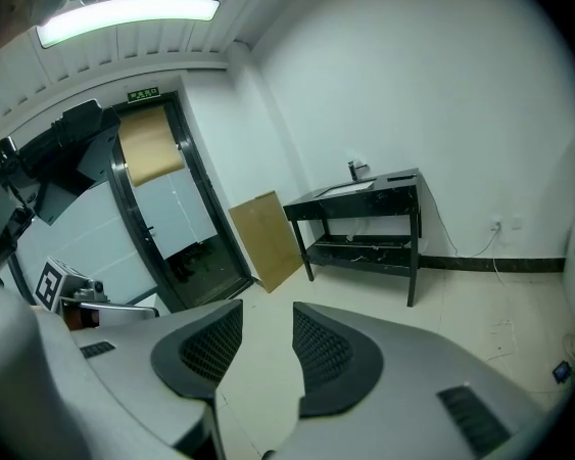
Question: Which sits further from the lens, point (204,197) or point (170,211)?
Answer: point (204,197)

Question: Work out how far point (271,311) is from the camera's viewpoint. Round it.
Answer: 1.3 m

Question: Tell me the distance between point (271,311) and point (170,211). Round it.
Answer: 1.4 m

